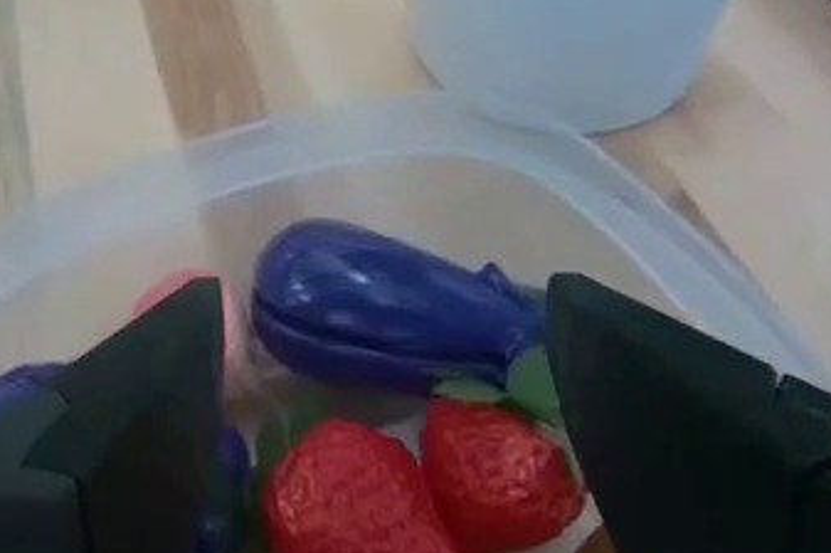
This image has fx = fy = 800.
How long is the eggplant @ 388,307 in reality? Measure in cm.
=> 5.6
Determine the physical width of the eggplant @ 388,307. Measure in cm.
=> 2.9
How far is the eggplant @ 388,307 from me, looking through this camera? Measure in cm.
=> 16.0
